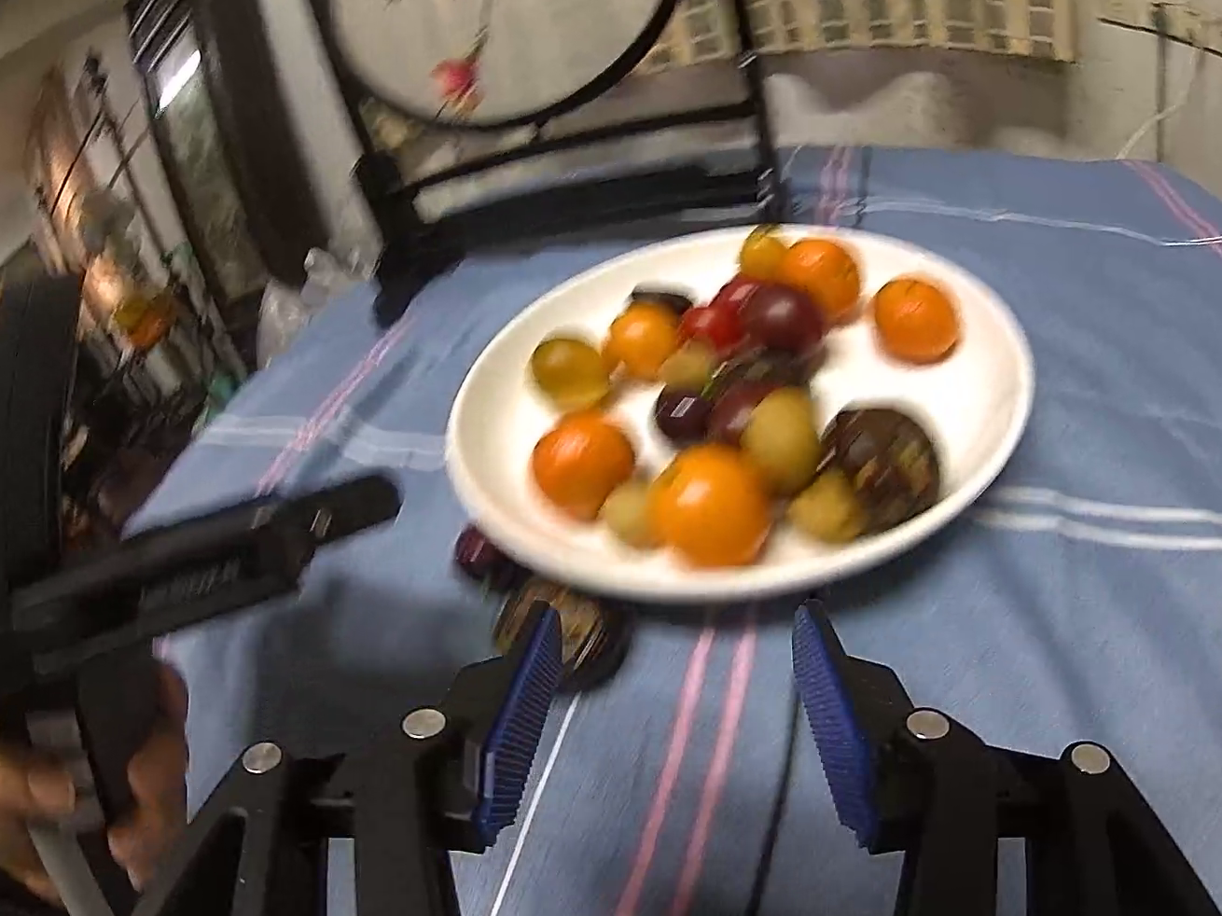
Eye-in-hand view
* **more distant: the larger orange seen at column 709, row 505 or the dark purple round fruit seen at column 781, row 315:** dark purple round fruit
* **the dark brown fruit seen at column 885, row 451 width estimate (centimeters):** 4
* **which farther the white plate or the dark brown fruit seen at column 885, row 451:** white plate
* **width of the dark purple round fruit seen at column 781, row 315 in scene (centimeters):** 4
